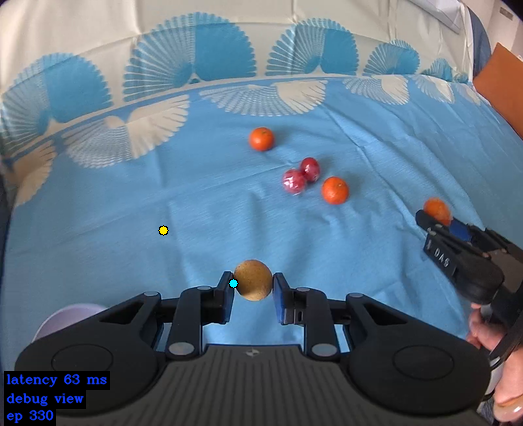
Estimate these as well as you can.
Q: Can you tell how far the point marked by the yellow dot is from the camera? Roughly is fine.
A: around 0.29 m
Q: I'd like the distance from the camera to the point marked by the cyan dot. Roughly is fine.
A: around 0.14 m
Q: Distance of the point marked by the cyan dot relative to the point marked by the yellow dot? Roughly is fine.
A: around 0.19 m
